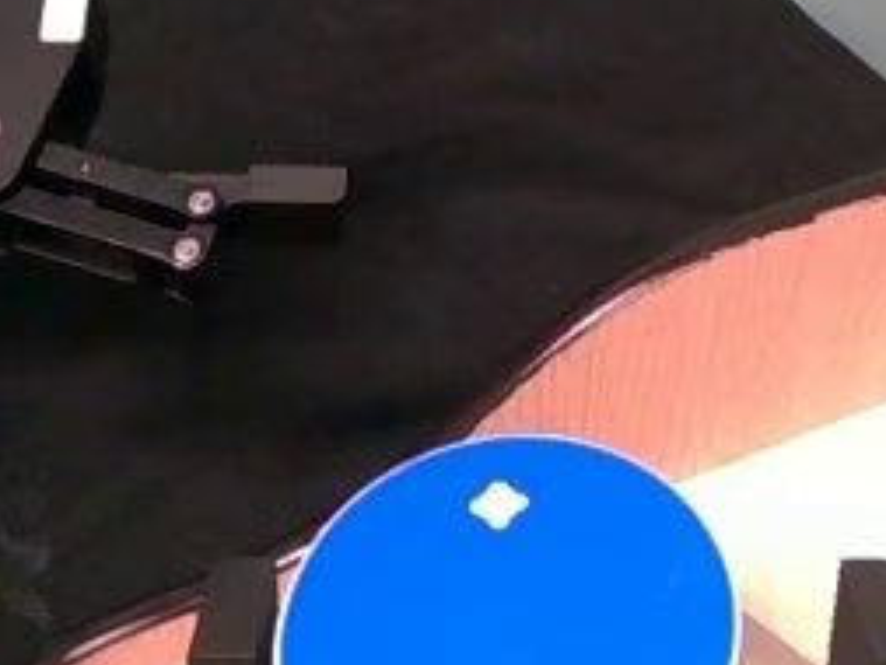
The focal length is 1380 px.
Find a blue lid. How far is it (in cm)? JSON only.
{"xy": [513, 624], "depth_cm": 14.3}
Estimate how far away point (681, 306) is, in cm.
21.7
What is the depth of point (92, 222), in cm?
25.1
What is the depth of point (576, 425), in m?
0.222
